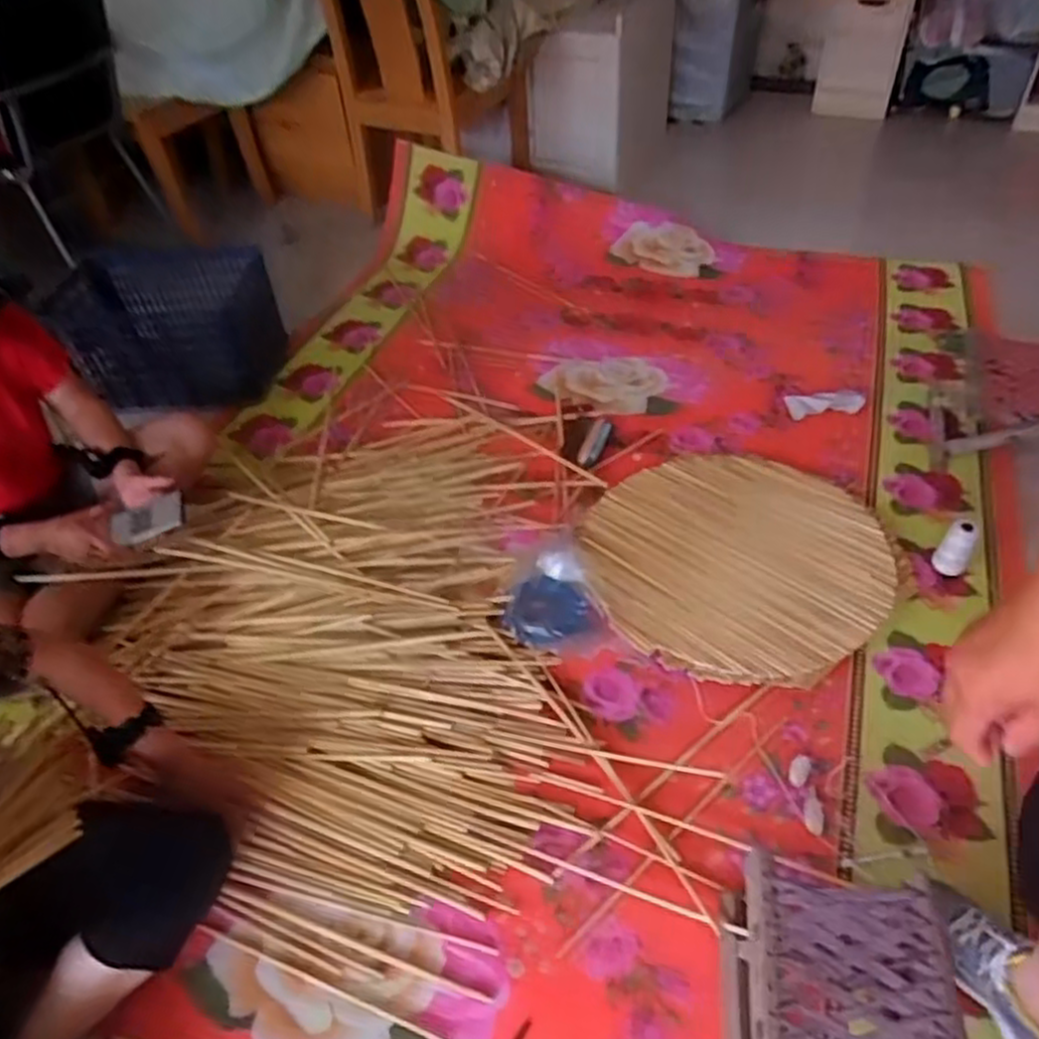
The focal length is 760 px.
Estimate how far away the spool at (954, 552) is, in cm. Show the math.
Opposite edges: (974, 522), (940, 576)
True size ≈ 11.2 cm
Size in the image = √((974 − 940)² + (576 − 522)²) = 64 px
Distance = focal length × true size ÷ size in the image = 760 × 11.2 ÷ 64 = 133.0 cm
